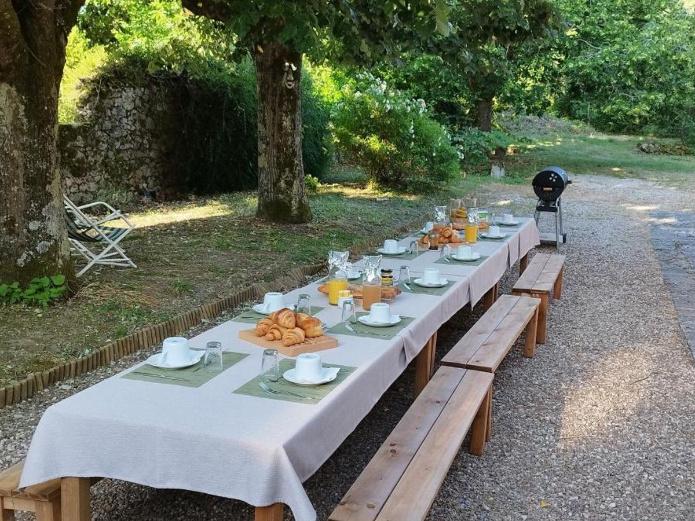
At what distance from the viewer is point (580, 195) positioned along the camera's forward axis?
12894mm

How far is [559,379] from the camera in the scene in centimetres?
449

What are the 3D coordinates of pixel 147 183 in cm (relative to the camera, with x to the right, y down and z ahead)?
(-285, -110, 1081)

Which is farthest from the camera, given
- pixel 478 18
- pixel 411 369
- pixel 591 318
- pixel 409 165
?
pixel 409 165

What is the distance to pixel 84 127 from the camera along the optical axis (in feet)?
31.8

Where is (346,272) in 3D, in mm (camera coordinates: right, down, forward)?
(-2, 64, 3828)

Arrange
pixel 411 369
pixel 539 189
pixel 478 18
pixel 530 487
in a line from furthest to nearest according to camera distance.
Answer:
pixel 539 189 → pixel 478 18 → pixel 411 369 → pixel 530 487

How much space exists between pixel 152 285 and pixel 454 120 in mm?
11324

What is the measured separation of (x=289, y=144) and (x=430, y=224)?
308 centimetres

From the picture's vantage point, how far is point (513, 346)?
200 inches

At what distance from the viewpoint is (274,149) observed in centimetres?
860

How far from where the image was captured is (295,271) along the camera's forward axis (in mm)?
6700

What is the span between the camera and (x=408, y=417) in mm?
3006

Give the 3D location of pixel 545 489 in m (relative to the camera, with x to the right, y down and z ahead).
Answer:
(0.86, 0.99, 3.16)

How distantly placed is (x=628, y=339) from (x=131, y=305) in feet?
11.8

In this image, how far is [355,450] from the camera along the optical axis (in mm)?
3510

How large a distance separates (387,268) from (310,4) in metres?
1.91

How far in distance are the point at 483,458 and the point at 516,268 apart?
4.35 metres

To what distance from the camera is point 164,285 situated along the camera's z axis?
5.93 meters

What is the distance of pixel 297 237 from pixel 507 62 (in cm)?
731

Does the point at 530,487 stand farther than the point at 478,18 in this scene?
No

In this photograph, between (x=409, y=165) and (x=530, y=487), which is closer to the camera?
(x=530, y=487)

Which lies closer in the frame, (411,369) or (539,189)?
(411,369)
